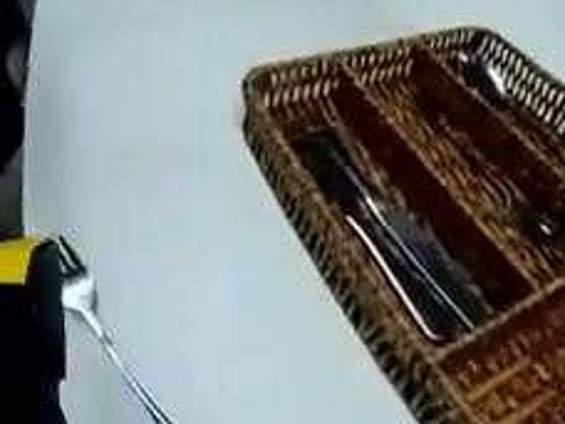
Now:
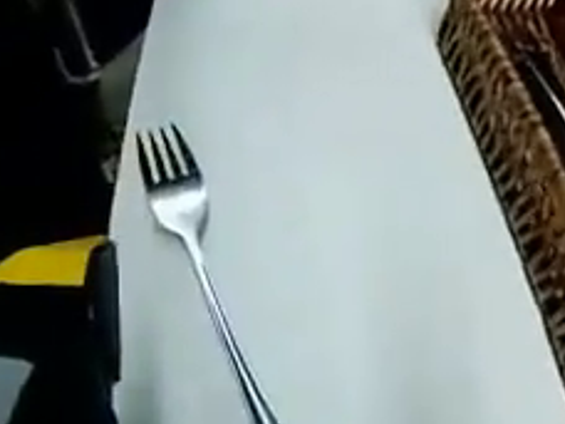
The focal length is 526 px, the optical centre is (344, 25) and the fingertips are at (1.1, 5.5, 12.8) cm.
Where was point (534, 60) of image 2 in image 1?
[324, 136]
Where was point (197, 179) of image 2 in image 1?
[83, 272]
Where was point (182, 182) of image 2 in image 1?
[73, 274]
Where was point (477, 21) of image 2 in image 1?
[264, 119]
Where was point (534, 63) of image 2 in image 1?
[324, 138]
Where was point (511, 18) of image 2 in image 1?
[303, 106]
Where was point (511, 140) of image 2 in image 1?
[299, 203]
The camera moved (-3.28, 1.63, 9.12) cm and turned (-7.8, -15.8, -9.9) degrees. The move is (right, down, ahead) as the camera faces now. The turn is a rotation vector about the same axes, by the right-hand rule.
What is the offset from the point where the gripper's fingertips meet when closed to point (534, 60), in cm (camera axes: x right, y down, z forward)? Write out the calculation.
Same point in image 1: (324, 136)
Lens distortion: too large to triangulate
Depth ≈ 31.5 cm
Right of the camera ≈ 11.9 cm
Down from the camera ≈ 2.2 cm
From the fingertips = (right, down, depth) − fingertips = (11.9, 2.2, 31.5) − (1.1, 5.5, 12.8) = (10.8, -3.3, 18.7) cm
Between the fingers? no
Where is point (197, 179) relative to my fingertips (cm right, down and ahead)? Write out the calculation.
Same point in image 1: (83, 272)
Lens distortion: too large to triangulate
Depth ≈ 22.4 cm
Right of the camera ≈ -6.7 cm
Down from the camera ≈ 7.0 cm
From the fingertips = (right, down, depth) − fingertips = (-6.7, 7.0, 22.4) − (1.1, 5.5, 12.8) = (-7.8, 1.5, 9.6) cm
Between the fingers? no
